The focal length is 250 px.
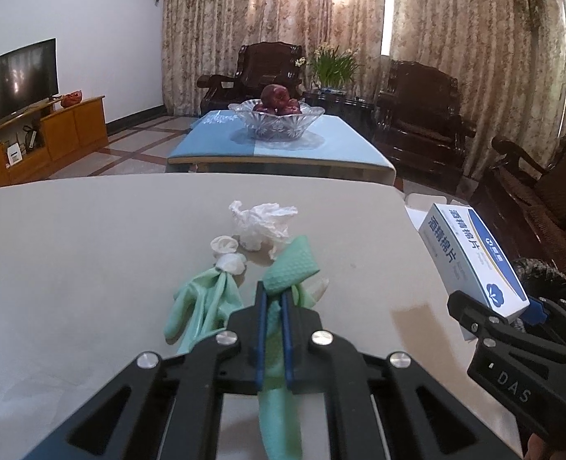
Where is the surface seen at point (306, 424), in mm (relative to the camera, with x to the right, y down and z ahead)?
(20, 152, 154)

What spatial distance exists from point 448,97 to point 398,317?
2.578m

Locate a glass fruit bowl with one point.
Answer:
[276,120]

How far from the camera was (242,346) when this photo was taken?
75 mm

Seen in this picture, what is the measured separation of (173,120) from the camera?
10.172ft

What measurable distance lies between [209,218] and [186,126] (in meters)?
2.944

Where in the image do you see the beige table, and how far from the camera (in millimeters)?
(66, 254), 271 millimeters

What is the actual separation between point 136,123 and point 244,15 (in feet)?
6.901

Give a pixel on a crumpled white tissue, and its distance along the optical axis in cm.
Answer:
(262, 224), 28.0 cm

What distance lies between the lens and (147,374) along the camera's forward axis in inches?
2.13

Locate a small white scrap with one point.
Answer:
[223,244]

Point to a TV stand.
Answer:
[25,143]

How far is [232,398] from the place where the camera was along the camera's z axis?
0.168 m

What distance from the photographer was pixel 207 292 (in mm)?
228

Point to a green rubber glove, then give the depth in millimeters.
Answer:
(291, 269), 113 millimeters

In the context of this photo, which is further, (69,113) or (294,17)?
(294,17)

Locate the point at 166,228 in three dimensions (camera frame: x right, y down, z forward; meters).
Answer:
(-0.168, -0.002, 0.338)

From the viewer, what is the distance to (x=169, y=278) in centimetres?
26.5

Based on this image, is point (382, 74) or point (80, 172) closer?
point (80, 172)

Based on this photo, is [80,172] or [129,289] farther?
[80,172]

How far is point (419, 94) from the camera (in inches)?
76.39

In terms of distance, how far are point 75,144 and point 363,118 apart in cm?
290.4

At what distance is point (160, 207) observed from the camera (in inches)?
14.98
